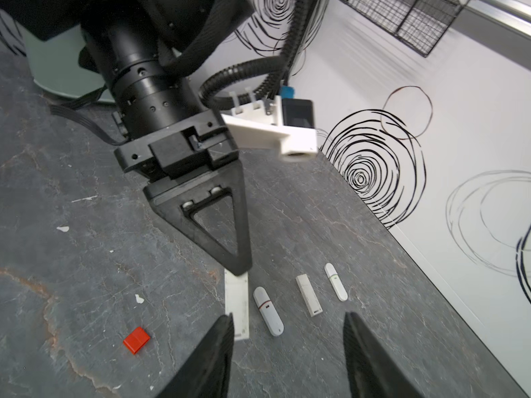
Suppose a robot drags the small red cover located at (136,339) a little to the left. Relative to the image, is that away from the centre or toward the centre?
Away from the centre.
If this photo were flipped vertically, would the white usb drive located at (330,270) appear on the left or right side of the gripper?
Right.
